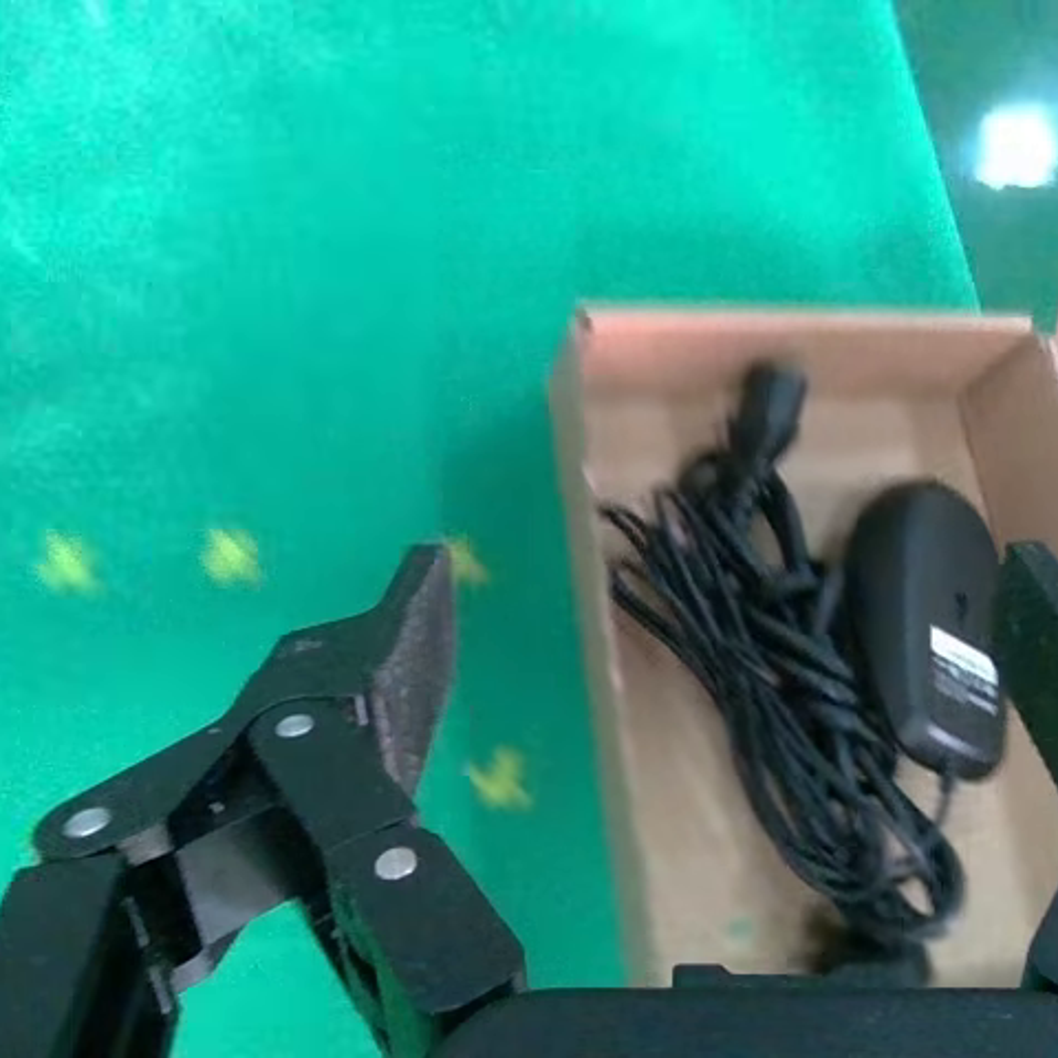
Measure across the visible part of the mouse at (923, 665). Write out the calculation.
Actual size ≈ 10.3 cm
Edges: (914, 481), (928, 767)
Apparent size = √((928 - 914)² + (767 - 481)²) = 286 px
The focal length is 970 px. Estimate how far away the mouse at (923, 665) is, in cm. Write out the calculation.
Distance = focal length · actual size / apparent size = 970 · 10.3 / 286 = 34.9 cm
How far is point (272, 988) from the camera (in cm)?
25.9
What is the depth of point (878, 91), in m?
0.465
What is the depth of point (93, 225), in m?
0.311
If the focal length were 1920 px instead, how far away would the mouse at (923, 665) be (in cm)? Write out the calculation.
Distance = focal length · actual size / apparent size = 1920 · 10.3 / 286 = 69.1 cm
